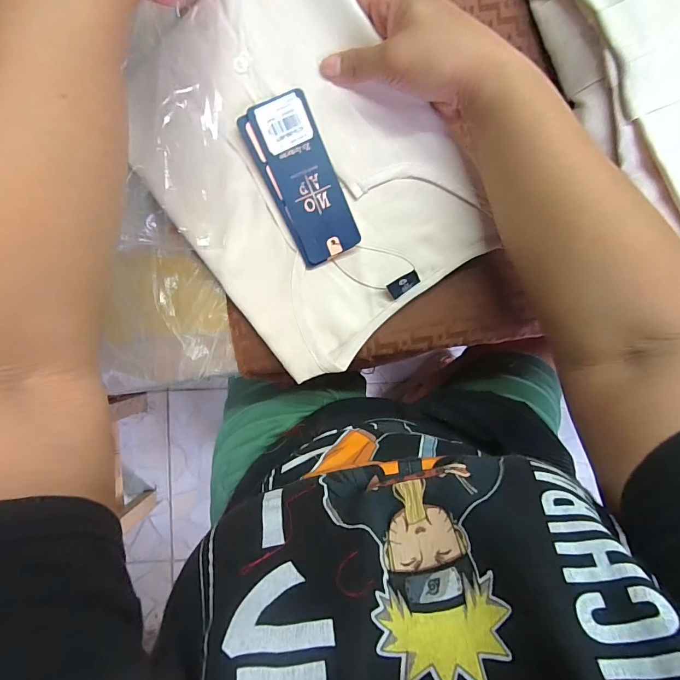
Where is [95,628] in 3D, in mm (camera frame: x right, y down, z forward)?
(-87, 102, 138)

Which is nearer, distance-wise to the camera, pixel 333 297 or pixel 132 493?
pixel 333 297

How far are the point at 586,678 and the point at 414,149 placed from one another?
306 millimetres

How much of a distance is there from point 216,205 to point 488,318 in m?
0.244

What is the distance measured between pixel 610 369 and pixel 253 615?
23.2 centimetres

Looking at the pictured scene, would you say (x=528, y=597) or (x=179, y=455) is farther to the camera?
(x=179, y=455)

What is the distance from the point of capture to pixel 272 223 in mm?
310

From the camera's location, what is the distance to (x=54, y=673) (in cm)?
12.6

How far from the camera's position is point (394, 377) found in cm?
101.6

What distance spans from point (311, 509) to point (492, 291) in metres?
0.232

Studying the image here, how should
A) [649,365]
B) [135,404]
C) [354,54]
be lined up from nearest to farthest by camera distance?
[649,365] < [354,54] < [135,404]

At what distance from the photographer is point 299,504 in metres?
0.221

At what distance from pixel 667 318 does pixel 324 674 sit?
0.797 ft

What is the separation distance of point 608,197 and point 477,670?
246mm

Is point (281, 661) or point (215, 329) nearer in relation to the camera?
point (281, 661)

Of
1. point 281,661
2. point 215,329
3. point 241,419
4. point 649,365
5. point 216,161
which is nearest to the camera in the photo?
point 281,661

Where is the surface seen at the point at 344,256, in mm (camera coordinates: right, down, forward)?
(4, -68, 313)

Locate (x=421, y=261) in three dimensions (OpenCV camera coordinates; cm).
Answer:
(6.5, -6.3, 31.0)

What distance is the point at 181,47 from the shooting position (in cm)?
28.0

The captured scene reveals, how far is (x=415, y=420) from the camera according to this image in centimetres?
38.6

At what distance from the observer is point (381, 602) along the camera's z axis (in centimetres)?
18.6

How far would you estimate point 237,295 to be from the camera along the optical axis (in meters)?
0.315

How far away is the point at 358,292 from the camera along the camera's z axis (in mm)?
316
